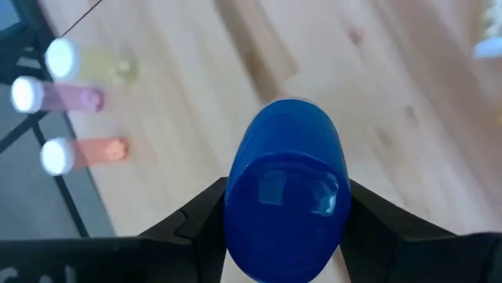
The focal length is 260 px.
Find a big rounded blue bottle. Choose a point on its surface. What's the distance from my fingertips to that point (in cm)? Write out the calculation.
Where the fingertips would meet: pixel (277, 188), depth: about 11.0 cm
Big rounded blue bottle: pixel (284, 196), depth: about 7.6 cm
Forward = object depth - fingertip depth = 7.6 - 11.0 = -3.4 cm
Right of the fingertips: about -0.1 cm
Down from the fingertips: about -0.4 cm
Distance = sqrt(forward^2 + right^2 + down^2) = sqrt((-3.4)^2 + (-0.1)^2 + (-0.4)^2) = 3.4 cm
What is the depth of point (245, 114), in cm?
20.1
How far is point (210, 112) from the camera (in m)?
0.212
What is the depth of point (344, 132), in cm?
22.0
